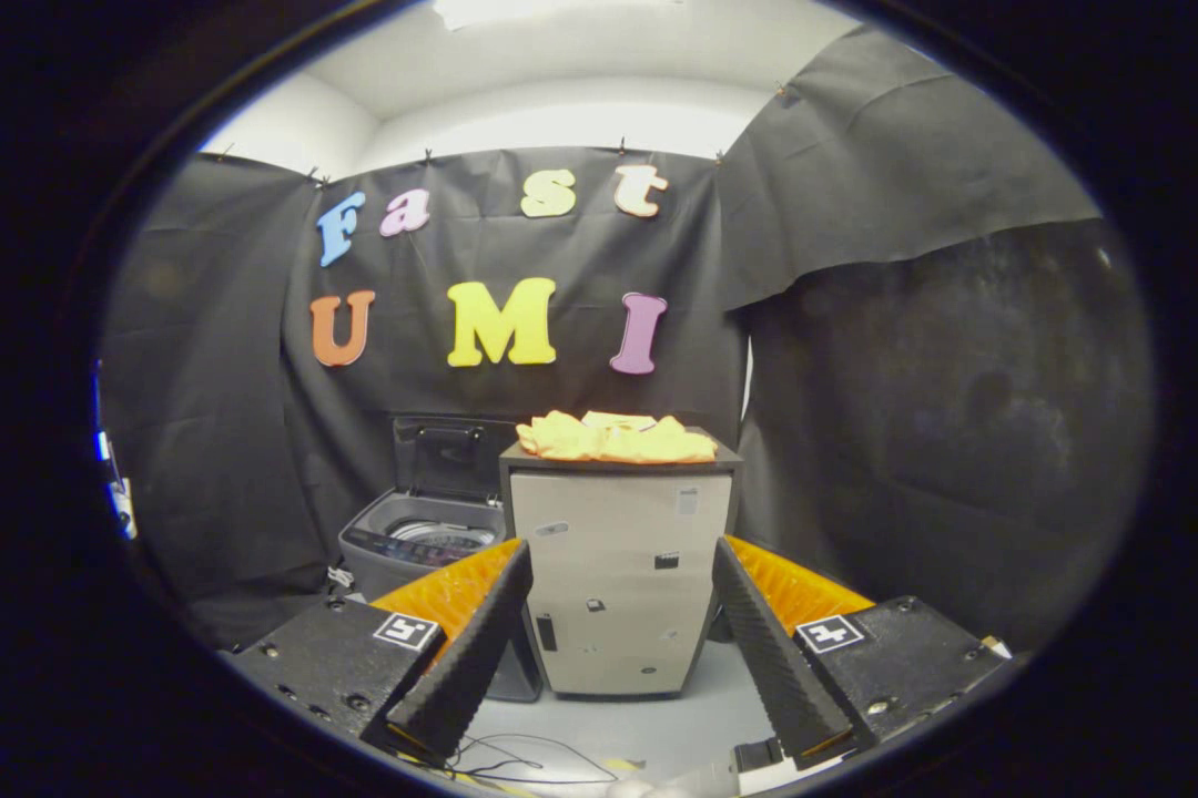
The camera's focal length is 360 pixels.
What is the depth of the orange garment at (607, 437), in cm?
60.2
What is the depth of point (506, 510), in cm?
55.7
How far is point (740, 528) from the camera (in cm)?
107.1
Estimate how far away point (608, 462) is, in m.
0.542
